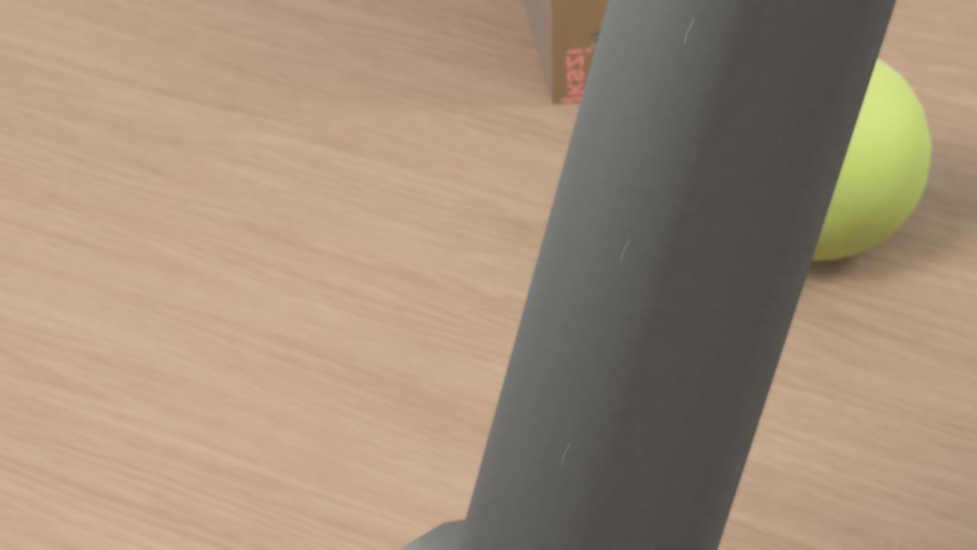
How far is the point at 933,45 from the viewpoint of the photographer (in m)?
1.135

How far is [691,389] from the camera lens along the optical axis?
1.917 ft

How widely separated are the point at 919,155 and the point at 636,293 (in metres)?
0.436

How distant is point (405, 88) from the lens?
1.120m

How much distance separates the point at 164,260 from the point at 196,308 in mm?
33

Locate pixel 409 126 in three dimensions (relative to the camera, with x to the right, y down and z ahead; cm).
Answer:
(-3.2, -6.1, 109.9)

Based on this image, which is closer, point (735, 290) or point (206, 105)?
point (735, 290)

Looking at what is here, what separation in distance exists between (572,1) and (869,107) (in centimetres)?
15.2

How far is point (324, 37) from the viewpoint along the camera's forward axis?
1.153 meters

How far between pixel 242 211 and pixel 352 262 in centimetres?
5.6

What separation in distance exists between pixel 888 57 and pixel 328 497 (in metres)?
0.343

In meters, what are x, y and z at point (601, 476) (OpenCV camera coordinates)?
(0.025, 0.044, 0.594)

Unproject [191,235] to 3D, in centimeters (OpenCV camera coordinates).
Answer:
(-11.5, -1.5, 104.6)

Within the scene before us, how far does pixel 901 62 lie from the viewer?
44.34 inches

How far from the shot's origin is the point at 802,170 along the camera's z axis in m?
0.567

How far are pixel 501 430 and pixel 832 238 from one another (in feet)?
1.304

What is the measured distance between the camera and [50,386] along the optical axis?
0.978 metres

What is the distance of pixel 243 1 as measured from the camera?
117.6cm

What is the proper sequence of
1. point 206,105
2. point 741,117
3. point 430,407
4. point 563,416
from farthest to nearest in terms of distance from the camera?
point 206,105 > point 430,407 > point 563,416 > point 741,117

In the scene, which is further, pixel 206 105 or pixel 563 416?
pixel 206 105

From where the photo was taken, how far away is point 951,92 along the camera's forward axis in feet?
3.636

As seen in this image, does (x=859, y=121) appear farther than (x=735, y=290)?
Yes

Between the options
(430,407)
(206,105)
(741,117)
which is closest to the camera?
(741,117)
